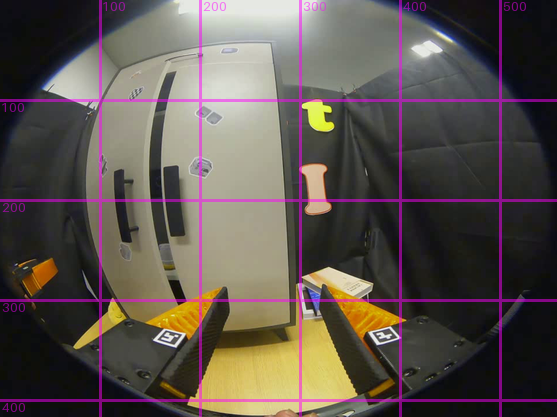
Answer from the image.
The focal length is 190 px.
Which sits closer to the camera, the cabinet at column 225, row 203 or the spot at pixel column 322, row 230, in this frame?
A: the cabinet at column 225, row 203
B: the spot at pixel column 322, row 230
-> A: the cabinet at column 225, row 203
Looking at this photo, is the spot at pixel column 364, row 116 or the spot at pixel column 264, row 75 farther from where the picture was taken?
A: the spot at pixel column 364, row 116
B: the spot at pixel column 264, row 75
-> A: the spot at pixel column 364, row 116
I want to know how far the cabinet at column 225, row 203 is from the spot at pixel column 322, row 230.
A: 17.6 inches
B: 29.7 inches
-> B: 29.7 inches
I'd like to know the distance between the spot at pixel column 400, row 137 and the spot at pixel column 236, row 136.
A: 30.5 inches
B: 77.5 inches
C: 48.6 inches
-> A: 30.5 inches
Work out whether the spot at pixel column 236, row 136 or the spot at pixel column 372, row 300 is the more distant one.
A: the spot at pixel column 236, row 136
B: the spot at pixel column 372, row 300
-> B: the spot at pixel column 372, row 300
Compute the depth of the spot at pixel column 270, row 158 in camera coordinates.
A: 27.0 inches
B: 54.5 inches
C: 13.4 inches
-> C: 13.4 inches
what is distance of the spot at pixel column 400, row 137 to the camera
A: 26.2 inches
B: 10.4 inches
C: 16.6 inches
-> A: 26.2 inches
